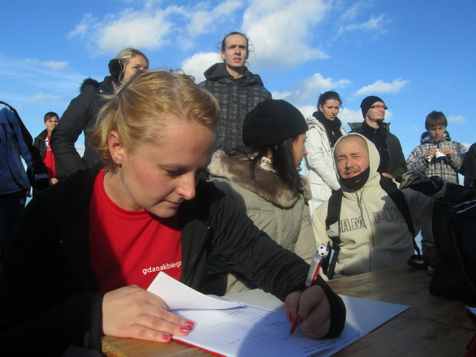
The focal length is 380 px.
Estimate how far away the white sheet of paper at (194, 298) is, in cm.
110.1
